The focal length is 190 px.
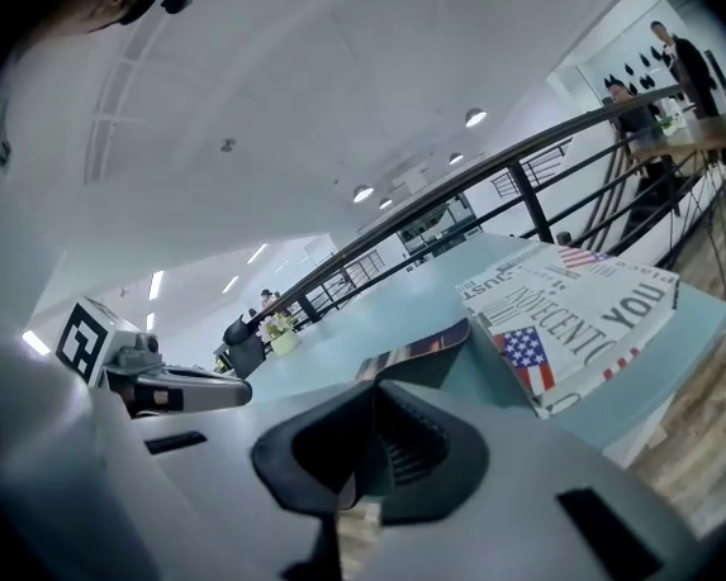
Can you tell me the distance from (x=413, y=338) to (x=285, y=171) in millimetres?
4347

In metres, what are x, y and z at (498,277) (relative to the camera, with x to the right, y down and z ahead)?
(0.198, -0.018, 0.242)

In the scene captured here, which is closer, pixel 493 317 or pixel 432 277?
pixel 493 317

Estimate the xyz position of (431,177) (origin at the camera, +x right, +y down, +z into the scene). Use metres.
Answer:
(2.448, -4.125, 6.095)

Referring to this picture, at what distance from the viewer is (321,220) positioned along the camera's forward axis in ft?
19.965

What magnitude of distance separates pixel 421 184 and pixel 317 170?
4.008 m

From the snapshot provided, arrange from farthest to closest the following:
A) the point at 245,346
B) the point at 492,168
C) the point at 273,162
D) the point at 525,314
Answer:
the point at 273,162 → the point at 245,346 → the point at 492,168 → the point at 525,314

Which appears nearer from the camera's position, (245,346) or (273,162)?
(245,346)

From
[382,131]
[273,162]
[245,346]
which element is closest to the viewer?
[245,346]

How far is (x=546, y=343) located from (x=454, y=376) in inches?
4.04

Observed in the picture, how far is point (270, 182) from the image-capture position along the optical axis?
3420 mm

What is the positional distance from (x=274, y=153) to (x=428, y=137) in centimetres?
460.2

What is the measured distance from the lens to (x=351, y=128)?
327.8 cm

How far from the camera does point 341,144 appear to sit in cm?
363.2

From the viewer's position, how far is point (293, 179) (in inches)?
148.74

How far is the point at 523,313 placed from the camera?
0.499 feet

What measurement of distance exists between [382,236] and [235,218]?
305.6cm

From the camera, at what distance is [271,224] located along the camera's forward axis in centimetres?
358.0

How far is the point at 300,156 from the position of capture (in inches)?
130.32

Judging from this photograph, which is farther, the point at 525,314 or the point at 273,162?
the point at 273,162

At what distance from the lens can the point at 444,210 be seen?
716.6 cm

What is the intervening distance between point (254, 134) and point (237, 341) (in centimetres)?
302.5

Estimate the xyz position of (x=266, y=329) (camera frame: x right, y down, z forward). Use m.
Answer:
(-0.438, 0.178, 0.817)
